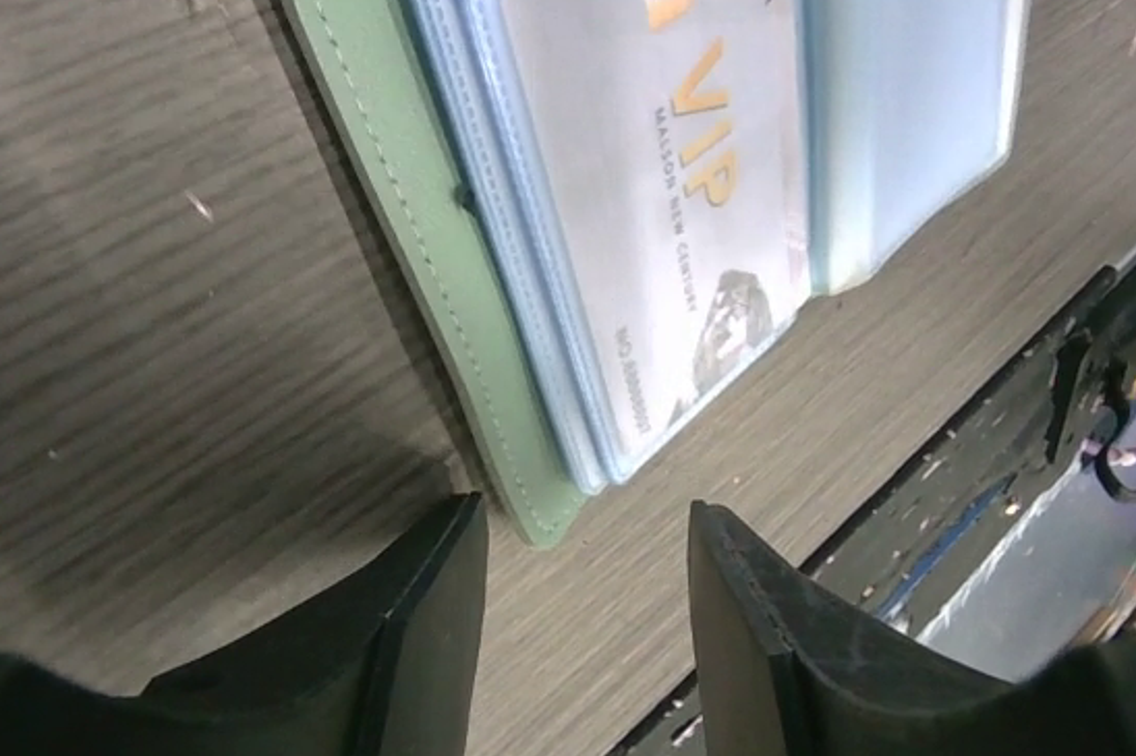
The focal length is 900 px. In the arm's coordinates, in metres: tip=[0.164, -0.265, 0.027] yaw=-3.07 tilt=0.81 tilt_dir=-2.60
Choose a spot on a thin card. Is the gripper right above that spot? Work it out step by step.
Thin card: at (651, 11)
Spot straight below the gripper: (540, 485)
Error right in the picture ≈ 0.015 m
Error up in the picture ≈ 0.075 m
Picture right, in the arm's axes = (cos(yaw), sin(yaw)) = (cos(-3.07), sin(-3.07)) = (-0.997, -0.072)
Picture up, in the arm's axes = (-sin(yaw), cos(yaw)) = (0.072, -0.997)
Move = error right × picture right + error up × picture up = 0.015 × (-0.997, -0.072) + 0.075 × (0.072, -0.997) = (-0.010, -0.076) m
Goal = tip + move = (0.164, -0.265) + (-0.010, -0.076) = (0.154, -0.341) m
Distance to move = √((-0.010)² + (-0.076)²) = 0.077 m
Lined up (within 0.02 m)? 0.077 ≥ 0.02, so no
